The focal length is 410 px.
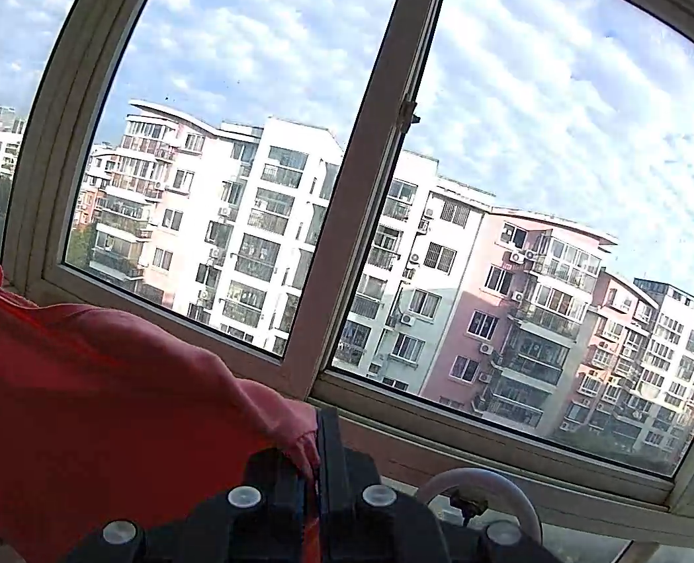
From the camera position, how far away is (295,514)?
7.3 cm

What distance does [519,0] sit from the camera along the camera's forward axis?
0.526 metres

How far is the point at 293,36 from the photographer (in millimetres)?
604

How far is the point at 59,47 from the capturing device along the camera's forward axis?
60.7 cm

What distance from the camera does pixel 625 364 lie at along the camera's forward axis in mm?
562

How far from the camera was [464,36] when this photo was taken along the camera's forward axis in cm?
55.3

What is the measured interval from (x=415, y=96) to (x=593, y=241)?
35.6 centimetres

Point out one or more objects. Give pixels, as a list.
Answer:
- big window (245, 134)

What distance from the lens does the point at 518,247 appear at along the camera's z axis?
58.5 cm

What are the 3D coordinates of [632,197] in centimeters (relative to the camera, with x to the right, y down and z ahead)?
(46.6, -14.4, 53.2)

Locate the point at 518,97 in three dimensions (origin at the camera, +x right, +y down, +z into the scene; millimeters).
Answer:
(274, -292, 556)

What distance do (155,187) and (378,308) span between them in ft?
1.504

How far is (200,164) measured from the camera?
65.9cm

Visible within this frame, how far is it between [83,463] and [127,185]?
71.0cm

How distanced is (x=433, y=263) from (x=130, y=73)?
0.686 metres
